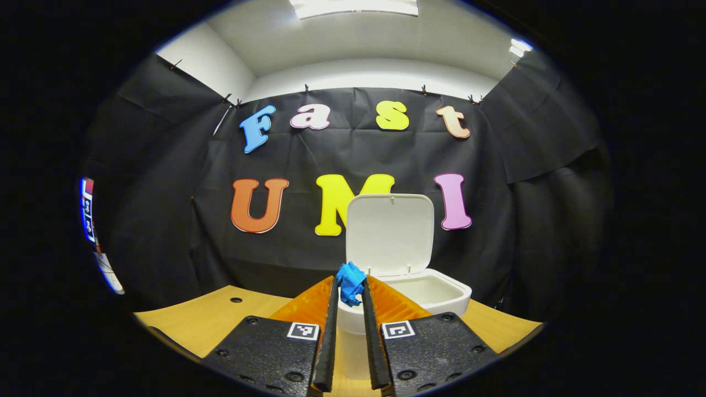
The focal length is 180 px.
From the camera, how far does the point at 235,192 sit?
73.3 centimetres

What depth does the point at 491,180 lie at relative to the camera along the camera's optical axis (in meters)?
0.70

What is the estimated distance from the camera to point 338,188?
755mm

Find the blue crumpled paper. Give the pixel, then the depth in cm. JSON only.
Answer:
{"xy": [351, 279], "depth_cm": 13.4}

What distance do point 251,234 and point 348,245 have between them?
0.56 metres

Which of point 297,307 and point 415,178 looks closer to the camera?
point 297,307

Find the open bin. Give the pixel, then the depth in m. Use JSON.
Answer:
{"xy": [436, 291], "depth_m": 0.267}

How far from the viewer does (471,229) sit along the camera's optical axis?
2.240ft

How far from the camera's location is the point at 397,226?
0.34 meters

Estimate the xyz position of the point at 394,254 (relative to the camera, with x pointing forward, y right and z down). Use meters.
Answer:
(0.333, 0.089, 0.118)

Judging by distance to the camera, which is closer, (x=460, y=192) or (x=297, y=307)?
(x=297, y=307)

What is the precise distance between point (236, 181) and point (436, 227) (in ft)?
3.21

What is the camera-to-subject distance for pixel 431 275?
0.30 m

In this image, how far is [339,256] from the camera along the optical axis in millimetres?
683

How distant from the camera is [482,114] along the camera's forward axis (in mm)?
770

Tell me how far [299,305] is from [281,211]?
70.4 cm

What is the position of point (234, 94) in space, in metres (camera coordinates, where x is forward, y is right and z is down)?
(0.834, -0.859, -0.908)

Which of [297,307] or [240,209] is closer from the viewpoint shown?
[297,307]

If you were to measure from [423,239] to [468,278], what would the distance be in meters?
0.61
